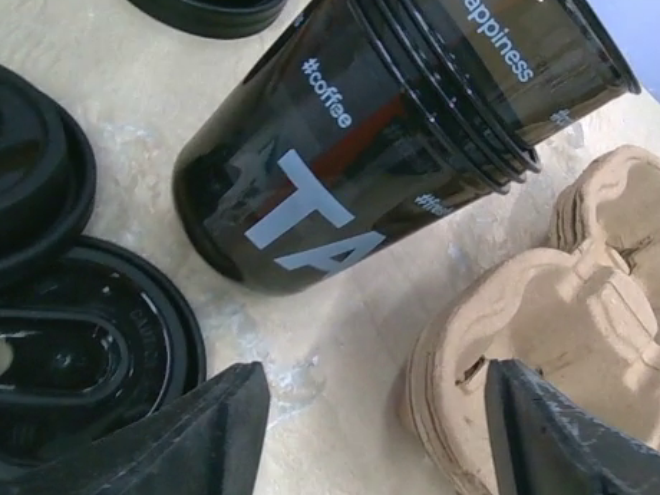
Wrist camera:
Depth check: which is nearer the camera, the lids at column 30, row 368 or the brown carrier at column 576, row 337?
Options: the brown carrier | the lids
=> the lids
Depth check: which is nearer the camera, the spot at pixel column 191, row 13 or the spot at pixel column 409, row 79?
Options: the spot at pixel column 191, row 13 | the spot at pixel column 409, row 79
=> the spot at pixel column 409, row 79
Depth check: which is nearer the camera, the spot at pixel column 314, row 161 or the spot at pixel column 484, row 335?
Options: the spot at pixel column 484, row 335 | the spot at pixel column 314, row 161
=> the spot at pixel column 314, row 161
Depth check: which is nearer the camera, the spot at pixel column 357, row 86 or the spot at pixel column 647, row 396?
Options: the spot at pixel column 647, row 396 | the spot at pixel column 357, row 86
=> the spot at pixel column 357, row 86
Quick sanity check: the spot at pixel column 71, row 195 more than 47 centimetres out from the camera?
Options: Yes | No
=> No
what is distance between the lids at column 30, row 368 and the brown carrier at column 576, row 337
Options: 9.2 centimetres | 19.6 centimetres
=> 19.6 centimetres
